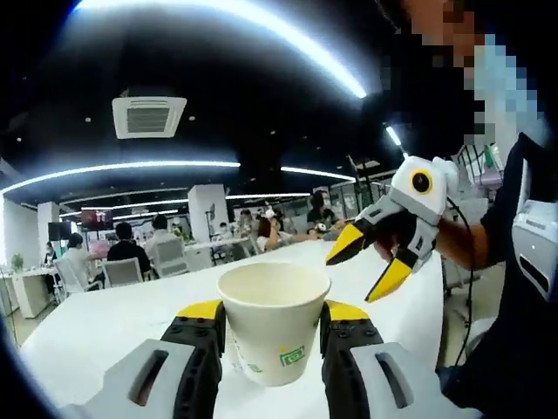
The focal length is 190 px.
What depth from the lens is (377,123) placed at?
9.915 feet

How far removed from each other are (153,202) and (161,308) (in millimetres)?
6233

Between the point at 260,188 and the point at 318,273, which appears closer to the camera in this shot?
the point at 318,273

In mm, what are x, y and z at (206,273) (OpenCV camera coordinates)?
(-402, 311, 977)

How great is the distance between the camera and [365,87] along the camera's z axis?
1969 millimetres

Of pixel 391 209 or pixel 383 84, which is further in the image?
pixel 383 84

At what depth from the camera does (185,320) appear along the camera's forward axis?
0.075 metres

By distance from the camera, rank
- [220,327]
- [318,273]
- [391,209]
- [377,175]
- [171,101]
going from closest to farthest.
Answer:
[220,327] < [318,273] < [391,209] < [171,101] < [377,175]

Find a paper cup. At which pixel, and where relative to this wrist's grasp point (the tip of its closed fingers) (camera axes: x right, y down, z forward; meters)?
(274,319), offset (0.001, 0.001, -0.040)

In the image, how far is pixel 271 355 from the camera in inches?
3.59

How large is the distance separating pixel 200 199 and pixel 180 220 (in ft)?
3.903

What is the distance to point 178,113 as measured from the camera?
183.9 centimetres

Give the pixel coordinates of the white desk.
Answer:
(105, 327)

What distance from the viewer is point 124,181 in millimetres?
3777

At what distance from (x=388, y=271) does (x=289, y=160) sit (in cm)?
484.5

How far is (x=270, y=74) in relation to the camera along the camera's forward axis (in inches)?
67.42

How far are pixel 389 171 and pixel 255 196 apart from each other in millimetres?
4682

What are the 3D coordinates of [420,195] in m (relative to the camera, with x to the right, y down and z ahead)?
(0.163, -0.026, 0.161)

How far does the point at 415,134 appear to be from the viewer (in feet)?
10.943
